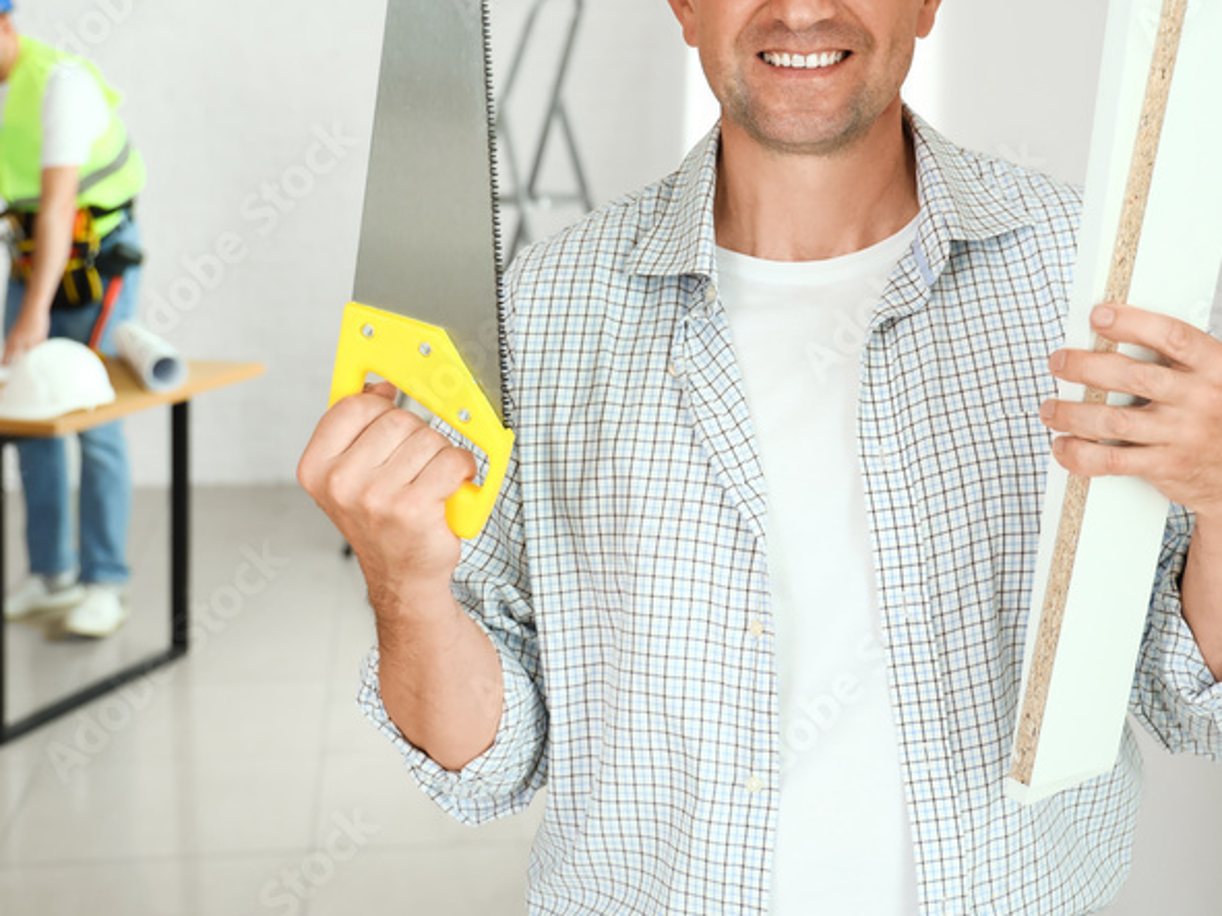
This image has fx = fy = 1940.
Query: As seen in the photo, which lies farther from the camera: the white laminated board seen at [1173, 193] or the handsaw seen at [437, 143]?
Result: Looks like the handsaw.
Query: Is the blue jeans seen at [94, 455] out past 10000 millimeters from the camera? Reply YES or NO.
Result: NO.
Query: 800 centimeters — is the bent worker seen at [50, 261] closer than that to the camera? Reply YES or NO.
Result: YES.
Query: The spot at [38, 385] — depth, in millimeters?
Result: The camera is 3723 millimeters from the spot at [38, 385].
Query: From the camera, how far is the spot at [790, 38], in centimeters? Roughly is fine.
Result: Close to 163 centimeters.
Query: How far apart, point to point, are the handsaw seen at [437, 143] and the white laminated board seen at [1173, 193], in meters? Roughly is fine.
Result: Around 0.54 meters, point to point.
